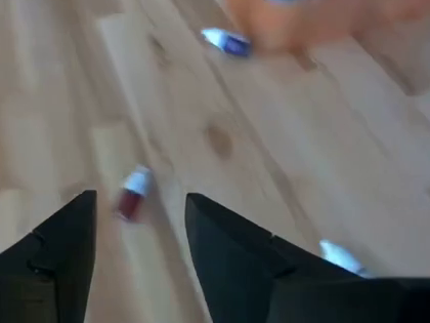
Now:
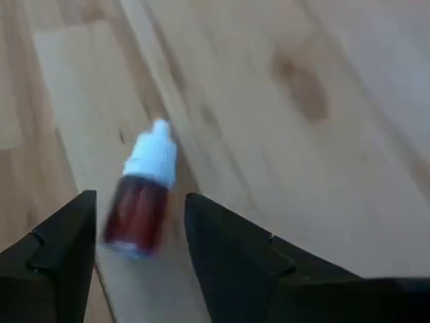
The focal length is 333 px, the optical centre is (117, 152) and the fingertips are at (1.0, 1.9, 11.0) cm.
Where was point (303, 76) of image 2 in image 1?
[220, 135]
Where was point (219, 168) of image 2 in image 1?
[173, 190]
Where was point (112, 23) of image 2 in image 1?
[125, 119]
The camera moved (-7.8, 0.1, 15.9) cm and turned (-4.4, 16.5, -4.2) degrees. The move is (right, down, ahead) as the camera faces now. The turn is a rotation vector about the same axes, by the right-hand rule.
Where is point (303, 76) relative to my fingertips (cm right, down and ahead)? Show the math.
Match in image 1: (220, 135)
Lens distortion: small
Corrected for the turn = (220, 135) rotated by (4.4, -16.5, 4.2) degrees = (123, 114)
Disparity in x = 123 − 303 = -180 px
Pixels from centre = 123 − 117 = 6 px
Depth = (focal length × move right − pixels from centre × move ahead) ÷ disparity = (333 × (-7.8) − 6 × 15.9) ÷ (-180) = (-2597.4 − 95.4) ÷ (-180) = -2692.8 ÷ (-180) = 15.0 cm
Right of the camera = (x − centre x) × depth ÷ focal length = (303 − 117) × 15.0 ÷ 333 = 8.4 cm
Down from the camera = (y − centre y) × depth ÷ focal length = (76 − 152) × 15.0 ÷ 333 = -3.4 cm
From the fingertips = (right, down, depth) − fingertips = (8.4, -3.4, 15.0) − (1.0, 1.9, 11.0) = (7.4, -5.3, 4.0) cm
Is that point where the fingertips would close? no
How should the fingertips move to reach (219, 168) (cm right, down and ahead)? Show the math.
Match in image 1: (173, 190)
Lens distortion: small
Corrected for the turn = (173, 190) rotated by (4.4, -16.5, 4.2) degrees = (74, 164)
Disparity in x = 74 − 219 = -145 px
Pixels from centre = 74 − 117 = -43 px
Depth = (focal length × move right − pixels from centre × move ahead) ÷ disparity = (333 × (-7.8) − (-43) × 15.9) ÷ (-145) = (-2597.4 − (-683.7)) ÷ (-145) = -1913.7 ÷ (-145) = 13.2 cm
Right of the camera = (x − centre x) × depth ÷ focal length = (219 − 117) × 13.2 ÷ 333 = 4.0 cm
Down from the camera = (y − centre y) × depth ÷ focal length = (168 − 152) × 13.2 ÷ 333 = 0.6 cm
From the fingertips = (right, down, depth) − fingertips = (4.0, 0.6, 13.2) − (1.0, 1.9, 11.0) = (3.0, -1.3, 2.2) cm
Is that point where the fingertips would close? no
